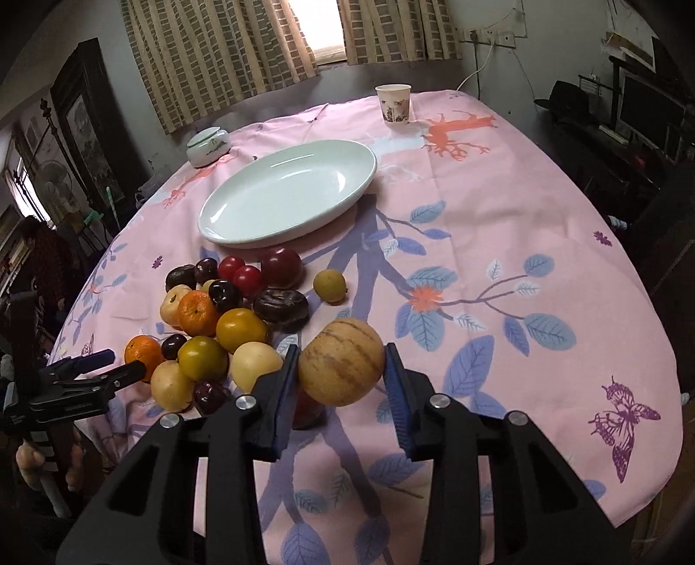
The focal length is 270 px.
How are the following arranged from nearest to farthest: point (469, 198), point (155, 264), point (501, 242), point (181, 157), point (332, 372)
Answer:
point (332, 372), point (501, 242), point (469, 198), point (155, 264), point (181, 157)

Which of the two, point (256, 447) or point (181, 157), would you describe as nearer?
point (256, 447)

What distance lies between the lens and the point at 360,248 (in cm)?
25.9

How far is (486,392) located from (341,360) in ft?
0.353

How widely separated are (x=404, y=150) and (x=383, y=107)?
6.60 inches

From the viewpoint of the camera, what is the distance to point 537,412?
0.123 metres

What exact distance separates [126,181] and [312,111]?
4.802 feet

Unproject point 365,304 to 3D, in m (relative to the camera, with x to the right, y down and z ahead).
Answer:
(0.017, 0.017, 0.215)

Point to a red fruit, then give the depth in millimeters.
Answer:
(309, 409), 145 millimeters

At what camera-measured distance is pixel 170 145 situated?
1221 mm

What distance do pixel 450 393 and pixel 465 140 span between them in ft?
1.284

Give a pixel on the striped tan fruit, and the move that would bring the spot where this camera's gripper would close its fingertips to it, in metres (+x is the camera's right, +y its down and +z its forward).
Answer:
[341,362], offset (-0.002, -0.007, -0.030)

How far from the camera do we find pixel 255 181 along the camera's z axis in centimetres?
40.1

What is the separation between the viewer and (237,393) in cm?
17.8

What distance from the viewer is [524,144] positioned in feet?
1.066

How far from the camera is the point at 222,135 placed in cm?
60.7

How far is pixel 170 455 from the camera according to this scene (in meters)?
0.047

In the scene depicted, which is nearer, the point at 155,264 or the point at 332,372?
the point at 332,372

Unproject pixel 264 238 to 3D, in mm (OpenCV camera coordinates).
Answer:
(-79, -45, 252)
